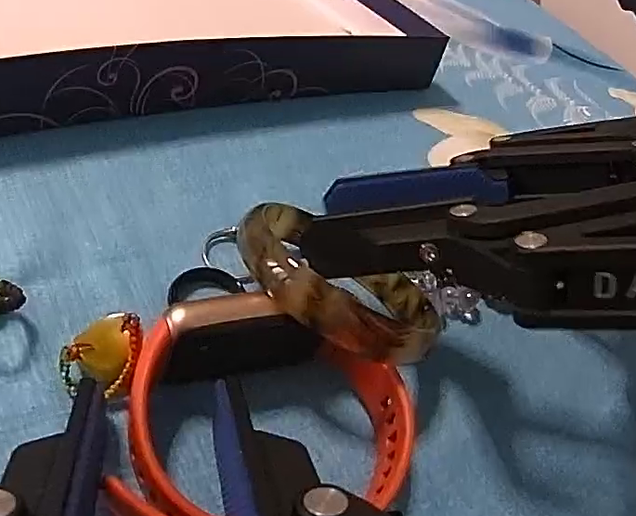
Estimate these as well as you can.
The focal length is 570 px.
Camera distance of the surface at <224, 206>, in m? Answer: It's 0.187 m away.
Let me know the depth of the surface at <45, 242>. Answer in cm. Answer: Roughly 15.1 cm.
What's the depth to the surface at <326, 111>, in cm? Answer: 25.0 cm from the camera.
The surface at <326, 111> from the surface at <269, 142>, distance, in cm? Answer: I get 4.3 cm.
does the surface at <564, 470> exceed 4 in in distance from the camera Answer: Yes
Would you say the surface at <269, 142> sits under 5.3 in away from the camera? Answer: No
